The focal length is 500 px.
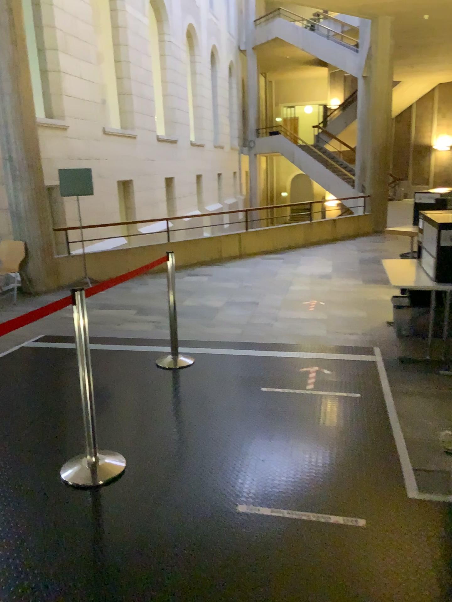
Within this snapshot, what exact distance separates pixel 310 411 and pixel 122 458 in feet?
4.30

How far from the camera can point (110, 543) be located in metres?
2.15

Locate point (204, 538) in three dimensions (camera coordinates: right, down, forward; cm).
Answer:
(-9, 106, 217)

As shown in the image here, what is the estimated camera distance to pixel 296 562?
6.61 ft

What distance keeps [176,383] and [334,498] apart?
1.85 m

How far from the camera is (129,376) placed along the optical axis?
4.21 m

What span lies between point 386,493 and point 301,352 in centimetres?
226

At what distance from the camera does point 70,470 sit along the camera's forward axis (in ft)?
8.52

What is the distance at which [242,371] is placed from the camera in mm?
4242

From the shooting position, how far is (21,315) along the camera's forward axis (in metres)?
2.20

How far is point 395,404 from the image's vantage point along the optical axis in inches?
141

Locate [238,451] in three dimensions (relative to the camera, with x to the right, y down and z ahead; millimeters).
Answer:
(74, 907, 2891)

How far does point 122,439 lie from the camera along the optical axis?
306 cm

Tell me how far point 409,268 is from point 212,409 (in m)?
2.49

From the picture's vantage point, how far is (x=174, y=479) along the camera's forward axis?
2.62 meters

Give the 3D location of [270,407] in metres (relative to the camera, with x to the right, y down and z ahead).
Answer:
(0.32, 0.79, 3.50)

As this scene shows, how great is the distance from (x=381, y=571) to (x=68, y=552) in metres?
1.27

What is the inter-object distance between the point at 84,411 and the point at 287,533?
1225 mm
